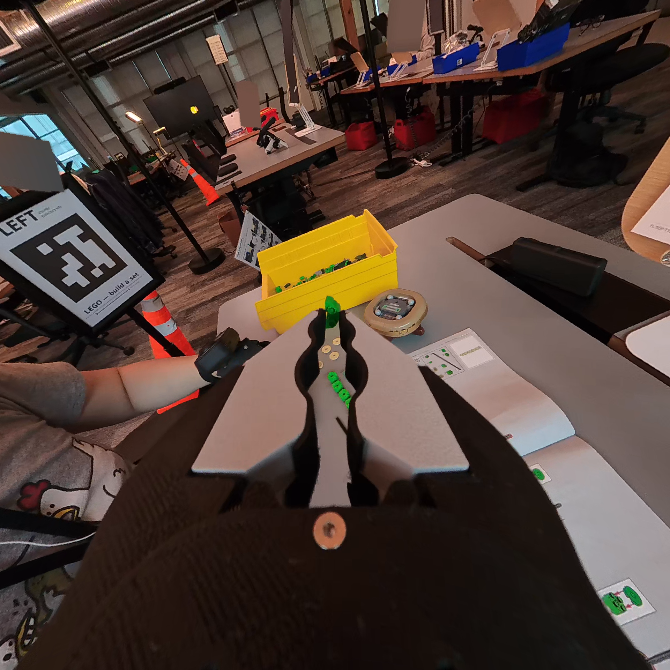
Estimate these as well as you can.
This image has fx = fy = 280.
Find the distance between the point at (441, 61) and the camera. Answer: 2.174 metres.
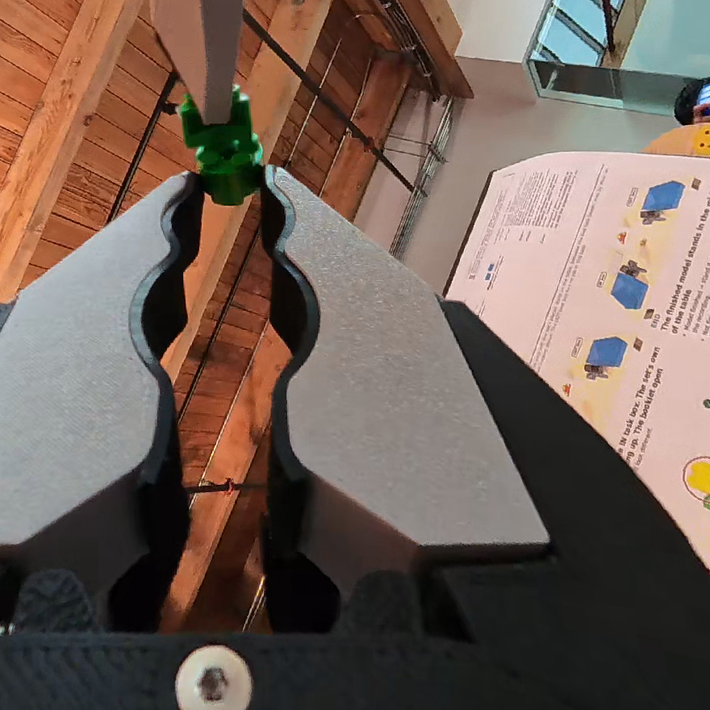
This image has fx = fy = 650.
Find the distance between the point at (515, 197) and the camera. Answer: 0.685 metres.
